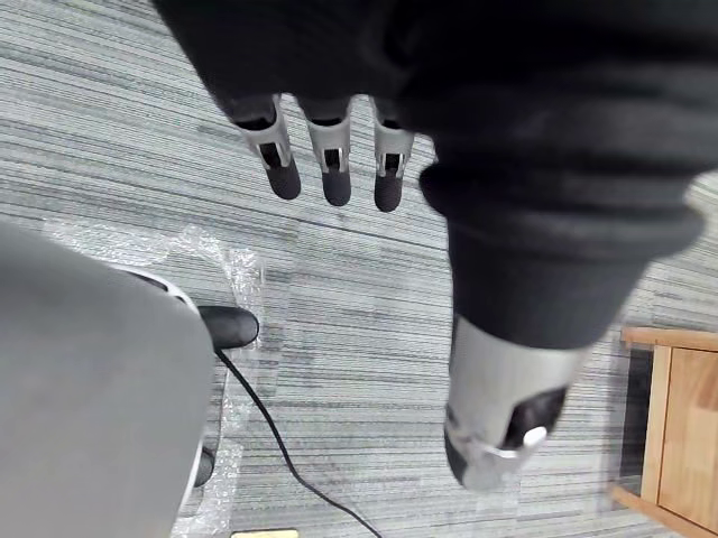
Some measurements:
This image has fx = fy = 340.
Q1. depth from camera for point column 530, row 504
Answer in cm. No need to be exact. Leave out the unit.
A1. 74

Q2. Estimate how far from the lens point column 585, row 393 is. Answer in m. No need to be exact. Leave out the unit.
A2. 0.80

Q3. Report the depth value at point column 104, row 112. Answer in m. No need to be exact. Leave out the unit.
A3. 0.52

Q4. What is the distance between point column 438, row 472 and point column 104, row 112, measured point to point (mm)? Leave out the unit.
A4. 852

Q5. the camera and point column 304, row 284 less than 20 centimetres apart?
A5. no

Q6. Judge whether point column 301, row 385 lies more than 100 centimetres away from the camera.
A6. no

